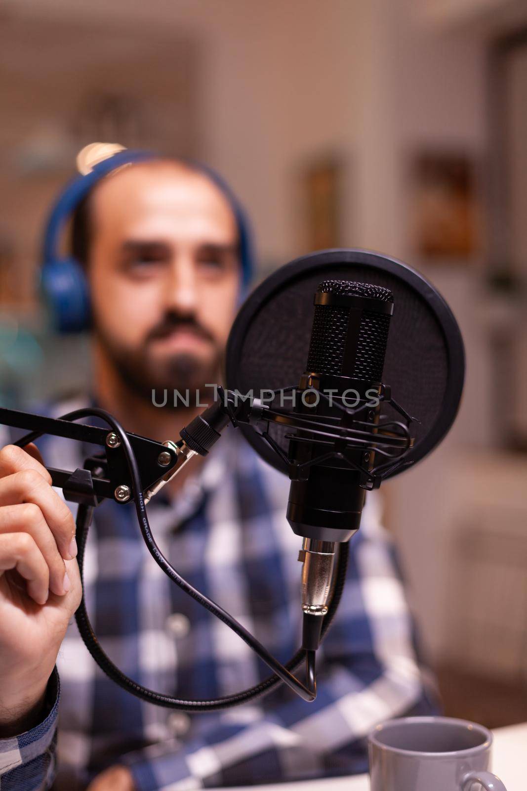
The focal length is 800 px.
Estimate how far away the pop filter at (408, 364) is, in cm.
47.0
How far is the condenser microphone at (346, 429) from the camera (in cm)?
40.7
